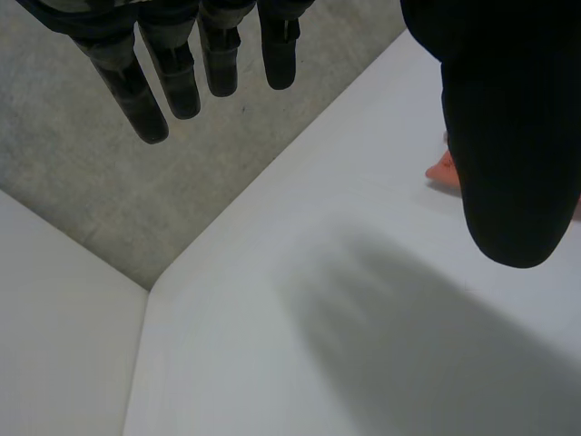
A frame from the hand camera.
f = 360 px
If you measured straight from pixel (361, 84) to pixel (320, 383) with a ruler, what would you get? Around 20.0 inches.
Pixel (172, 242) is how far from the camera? Around 25.7 inches.
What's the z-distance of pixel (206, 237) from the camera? Around 24.2 inches.
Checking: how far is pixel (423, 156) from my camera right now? Around 12.4 inches.
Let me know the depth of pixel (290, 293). Around 12.5 inches.
